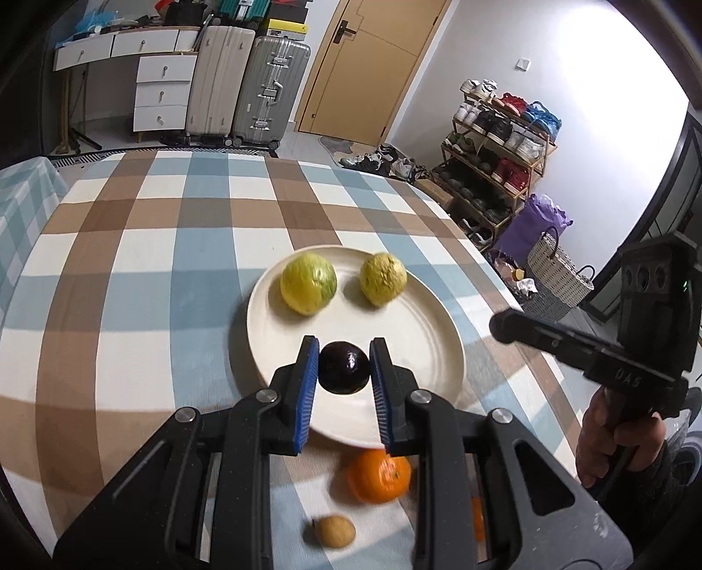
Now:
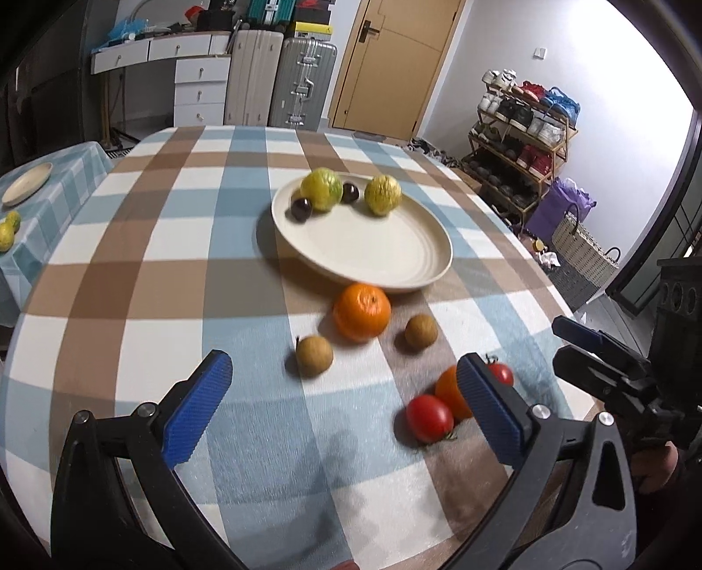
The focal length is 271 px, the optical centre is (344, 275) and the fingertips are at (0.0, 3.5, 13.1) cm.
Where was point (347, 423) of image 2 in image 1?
out of view
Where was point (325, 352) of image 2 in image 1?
[348, 535]
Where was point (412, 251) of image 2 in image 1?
[419, 355]
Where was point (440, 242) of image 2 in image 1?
[450, 343]
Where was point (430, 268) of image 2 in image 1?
[440, 376]
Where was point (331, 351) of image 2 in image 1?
[353, 530]
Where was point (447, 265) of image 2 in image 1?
[462, 379]
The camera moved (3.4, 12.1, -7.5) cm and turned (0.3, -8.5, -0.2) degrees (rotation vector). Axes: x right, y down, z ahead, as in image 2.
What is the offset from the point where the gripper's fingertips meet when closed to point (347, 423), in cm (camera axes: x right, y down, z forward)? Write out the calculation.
Same point in image 1: out of view, so can't triangulate
Estimated depth ≈ 17.8 cm
Right of the camera ≈ 0.3 cm
Down from the camera ≈ 10.9 cm
Offset = (right, down, depth) - fingertips = (0.3, 10.9, 17.8) - (0.0, 3.5, 13.1) = (0.3, 7.4, 4.7) cm
Is that point where the fingertips would close? no
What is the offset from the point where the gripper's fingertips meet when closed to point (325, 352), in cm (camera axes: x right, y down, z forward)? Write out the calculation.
Same point in image 1: (348, 535)
Lens distortion: too large to triangulate
Estimated depth ≈ 19.1 cm
Right of the camera ≈ -1.4 cm
Down from the camera ≈ 5.6 cm
Offset = (right, down, depth) - fingertips = (-1.4, 5.6, 19.1) - (0.0, 3.5, 13.1) = (-1.4, 2.1, 6.0) cm
Is that point where the fingertips would close? no
